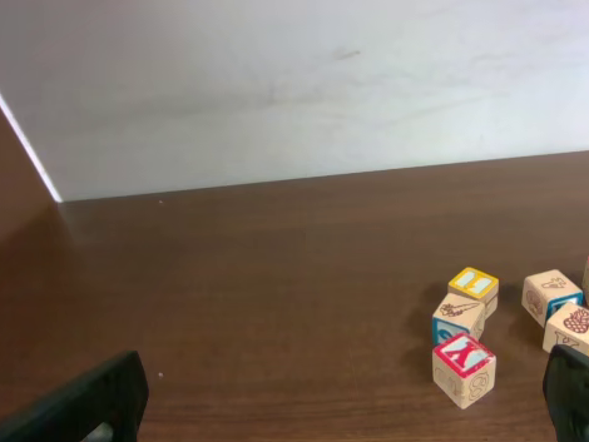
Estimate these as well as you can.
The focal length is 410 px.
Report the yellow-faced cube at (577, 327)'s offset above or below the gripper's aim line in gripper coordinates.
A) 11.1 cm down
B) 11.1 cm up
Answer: A) 11.1 cm down
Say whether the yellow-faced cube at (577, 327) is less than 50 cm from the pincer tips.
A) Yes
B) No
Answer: A) Yes
